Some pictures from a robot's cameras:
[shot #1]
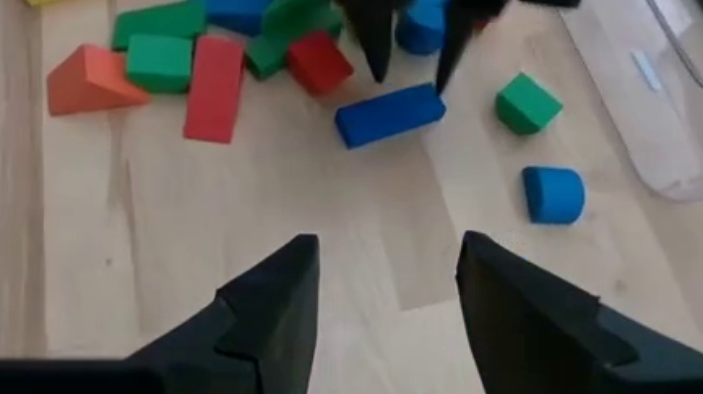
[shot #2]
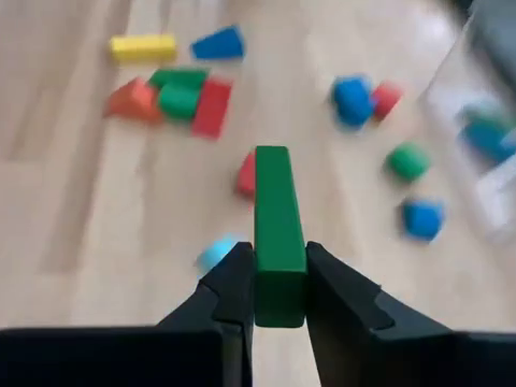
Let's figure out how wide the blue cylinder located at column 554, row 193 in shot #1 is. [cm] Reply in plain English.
I'd put it at 3.7 cm.
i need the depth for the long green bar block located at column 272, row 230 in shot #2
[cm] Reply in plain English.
About 10.3 cm from the camera.
